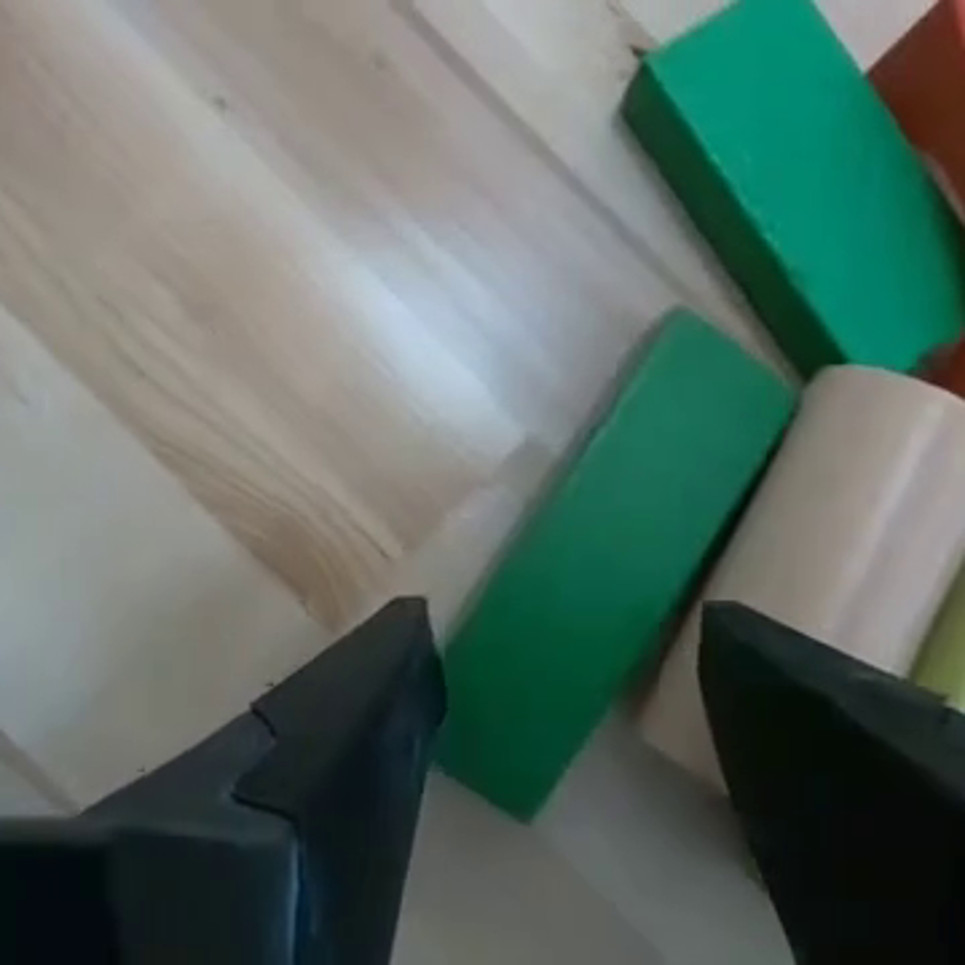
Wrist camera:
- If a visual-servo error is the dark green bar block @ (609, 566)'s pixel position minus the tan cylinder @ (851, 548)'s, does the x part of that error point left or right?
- Left
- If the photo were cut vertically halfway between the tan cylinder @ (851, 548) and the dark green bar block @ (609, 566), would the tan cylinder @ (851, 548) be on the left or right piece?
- Right
